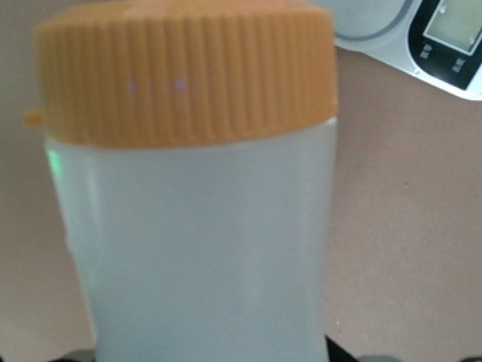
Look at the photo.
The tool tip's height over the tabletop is 12.4 cm.
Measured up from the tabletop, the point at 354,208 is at 0.0 cm.
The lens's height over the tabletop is 23.7 cm.
